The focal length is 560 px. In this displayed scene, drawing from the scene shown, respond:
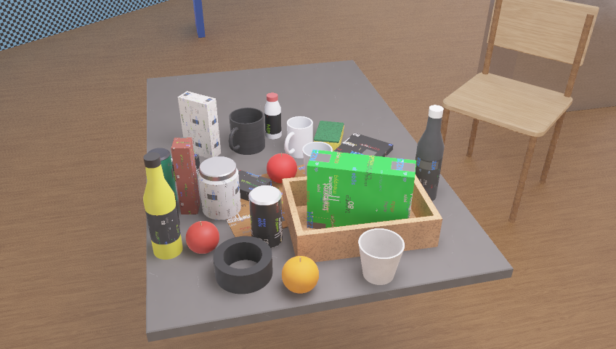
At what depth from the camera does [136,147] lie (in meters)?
2.968

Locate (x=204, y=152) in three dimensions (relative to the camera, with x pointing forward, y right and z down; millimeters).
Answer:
(1466, -270, -58)

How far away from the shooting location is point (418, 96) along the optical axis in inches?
137.07

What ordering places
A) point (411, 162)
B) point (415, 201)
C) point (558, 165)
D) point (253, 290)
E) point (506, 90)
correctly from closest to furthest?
point (253, 290) < point (411, 162) < point (415, 201) < point (506, 90) < point (558, 165)

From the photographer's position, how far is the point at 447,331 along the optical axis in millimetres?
1960

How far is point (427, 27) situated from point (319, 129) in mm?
3297

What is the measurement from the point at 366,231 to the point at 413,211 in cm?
21.2

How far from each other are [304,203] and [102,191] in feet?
5.415

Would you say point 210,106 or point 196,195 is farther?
point 210,106

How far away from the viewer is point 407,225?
113.5cm

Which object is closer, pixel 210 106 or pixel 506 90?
pixel 210 106

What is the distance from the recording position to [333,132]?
4.987 ft

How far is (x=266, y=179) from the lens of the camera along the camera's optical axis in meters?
1.339

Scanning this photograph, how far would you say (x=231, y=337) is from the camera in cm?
193.5

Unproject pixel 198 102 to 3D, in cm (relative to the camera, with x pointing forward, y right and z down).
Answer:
(138.6, -27.0, -17.8)

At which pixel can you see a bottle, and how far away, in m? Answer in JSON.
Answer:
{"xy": [160, 211], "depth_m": 1.084}

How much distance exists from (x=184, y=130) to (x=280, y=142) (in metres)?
0.262

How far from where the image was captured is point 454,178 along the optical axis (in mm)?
2739
